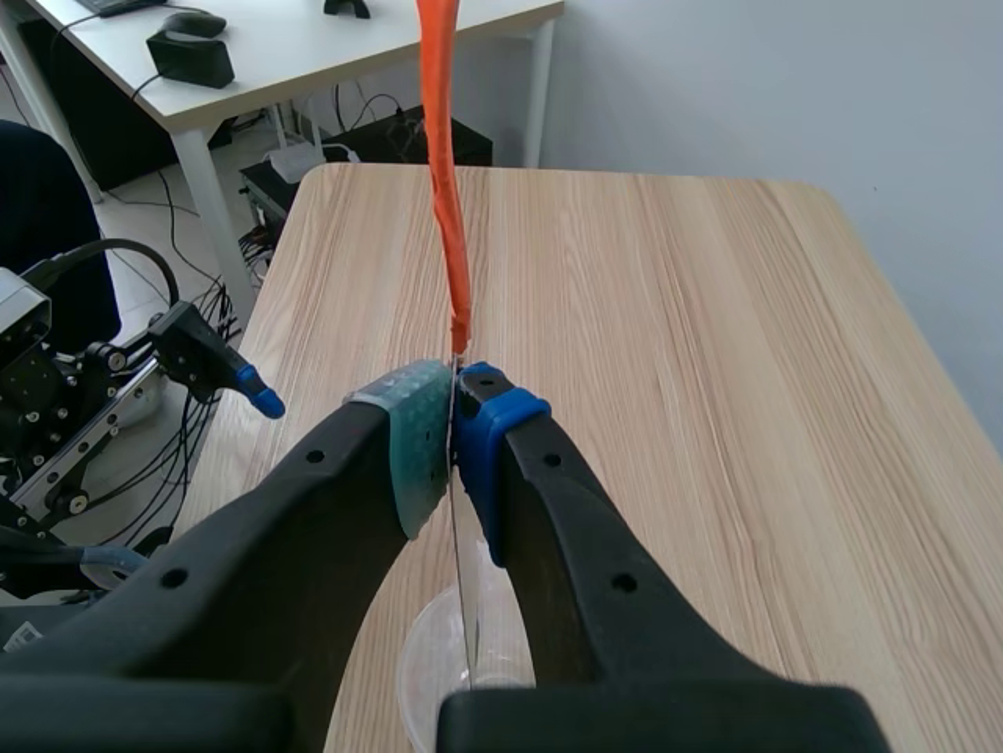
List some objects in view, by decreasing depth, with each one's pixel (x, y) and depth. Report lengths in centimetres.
black electronic device: [397, 138], 122.7 cm
white desk: [279, 50], 87.6 cm
black electronic device: [187, 47], 76.5 cm
clear plastic cup: [431, 664], 35.5 cm

